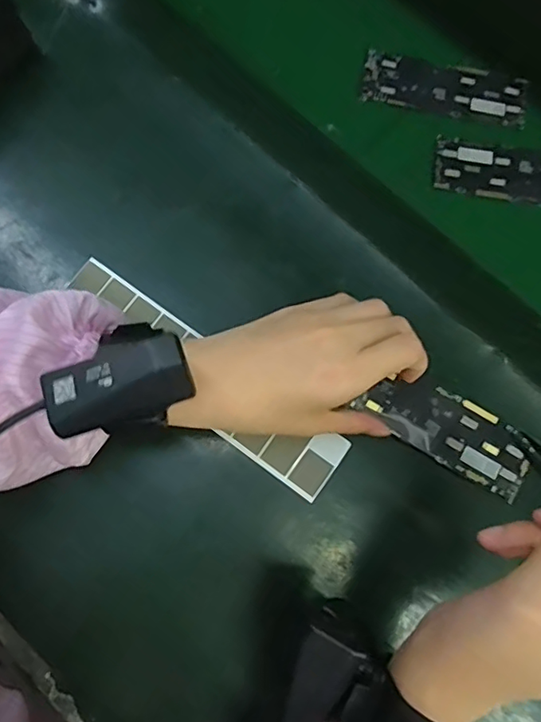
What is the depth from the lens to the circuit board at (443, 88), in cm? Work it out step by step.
Opposite edges: (362, 73), (526, 104)
True size across the view ≈ 12.6 cm
Size in the image = √((526 − 362)² + (104 − 73)²) = 167 px
Focal length ≈ 540 px
Distance from the camera = focal length × true size ÷ size in the image = 540 × 12.6 ÷ 167 = 40.7 cm
